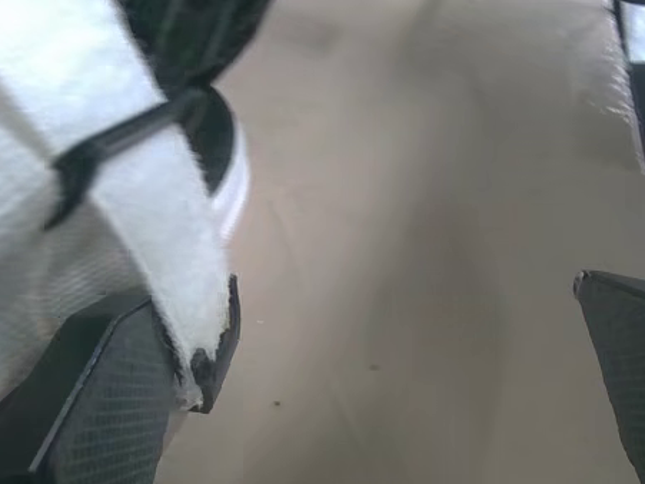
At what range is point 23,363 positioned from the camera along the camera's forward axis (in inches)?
3.35

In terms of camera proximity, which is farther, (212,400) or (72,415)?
(212,400)

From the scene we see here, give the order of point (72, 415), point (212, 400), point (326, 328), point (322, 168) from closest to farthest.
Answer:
point (72, 415)
point (212, 400)
point (326, 328)
point (322, 168)

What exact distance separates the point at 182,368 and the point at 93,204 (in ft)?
0.10

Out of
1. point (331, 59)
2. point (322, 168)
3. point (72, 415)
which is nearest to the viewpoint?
point (72, 415)

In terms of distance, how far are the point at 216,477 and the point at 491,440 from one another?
56 mm

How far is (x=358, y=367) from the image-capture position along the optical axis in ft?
0.40

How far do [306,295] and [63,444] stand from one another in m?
0.08

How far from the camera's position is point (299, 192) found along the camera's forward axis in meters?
0.16

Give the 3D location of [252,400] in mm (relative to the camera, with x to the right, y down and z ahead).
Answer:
(-14, 32, 113)

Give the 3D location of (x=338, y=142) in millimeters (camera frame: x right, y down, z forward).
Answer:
(5, -32, 183)

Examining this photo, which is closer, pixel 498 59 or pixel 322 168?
pixel 322 168

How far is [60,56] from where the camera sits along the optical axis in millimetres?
73

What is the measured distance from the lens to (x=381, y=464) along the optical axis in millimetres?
108

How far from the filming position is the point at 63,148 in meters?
0.07

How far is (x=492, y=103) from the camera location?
0.22 m

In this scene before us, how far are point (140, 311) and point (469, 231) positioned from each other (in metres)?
0.11

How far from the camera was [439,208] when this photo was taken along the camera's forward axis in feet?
0.55

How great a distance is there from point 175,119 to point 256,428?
6.0 centimetres

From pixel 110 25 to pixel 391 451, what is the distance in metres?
0.09

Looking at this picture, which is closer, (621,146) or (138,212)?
(138,212)

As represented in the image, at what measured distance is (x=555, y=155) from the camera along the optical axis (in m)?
0.20

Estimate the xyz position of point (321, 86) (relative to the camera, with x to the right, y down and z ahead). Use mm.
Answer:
(0, -56, 205)
